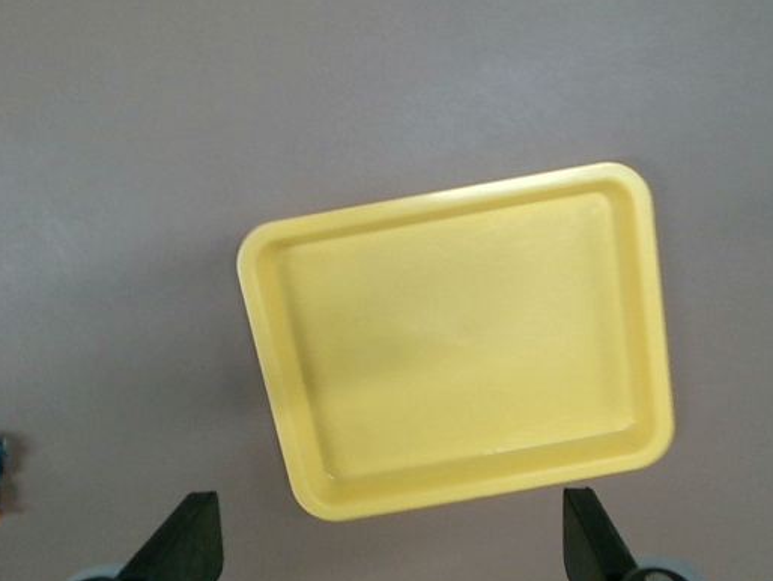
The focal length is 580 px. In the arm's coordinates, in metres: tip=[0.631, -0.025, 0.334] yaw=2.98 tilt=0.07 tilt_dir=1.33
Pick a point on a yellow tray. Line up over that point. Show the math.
Yellow tray: pixel (456, 339)
Where the gripper would land: (416, 285)
Offset right in the image ≈ 0.034 m
Offset up in the image ≈ -0.048 m
Image right, in the arm's axes = (cos(yaw), sin(yaw)) = (cos(2.98), sin(2.98)) = (-0.987, 0.161)
Image up, in the arm's axes = (-sin(yaw), cos(yaw)) = (-0.161, -0.987)
Move = offset right × image right + offset up × image up = 0.034 × (-0.987, 0.161) + (-0.048) × (-0.161, -0.987) = (-0.026, 0.053) m
Target = tip + move = (0.631, -0.025) + (-0.026, 0.053) = (0.605, 0.028) m
Length of the move = √((-0.026)² + 0.053²) = 0.059 m
Lined up to begin with (within 0.02 m)? 0.059 ≥ 0.02, so no
